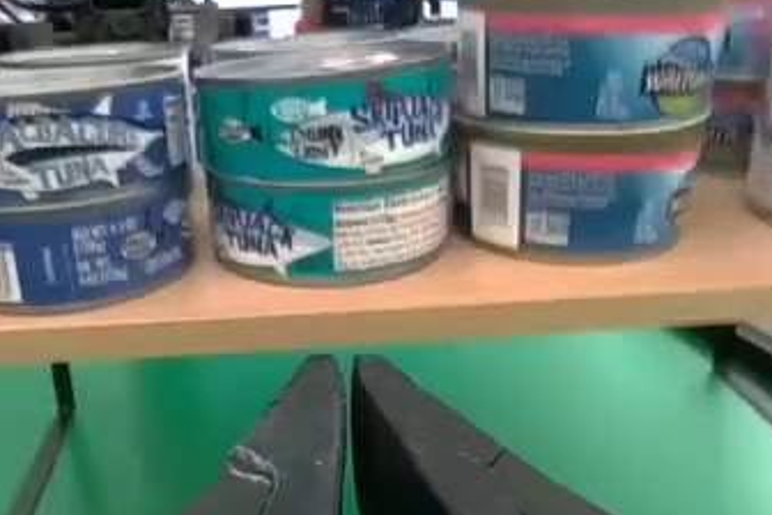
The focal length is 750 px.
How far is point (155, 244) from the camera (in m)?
0.241
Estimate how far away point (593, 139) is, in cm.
23.3
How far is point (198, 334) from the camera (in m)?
0.227
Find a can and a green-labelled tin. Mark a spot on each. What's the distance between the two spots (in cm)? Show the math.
Can: pixel (329, 113), depth ≈ 21.8 cm
Green-labelled tin: pixel (329, 233), depth ≈ 23.3 cm
Offset in the image plane ≈ 3.4 cm
Depth offset = 23.3 - 21.8 = 1.5 cm
Distance = sqrt(offset in the image plane^2 + depth offset^2) = sqrt(3.4^2 + 1.5^2) = 3.7 cm
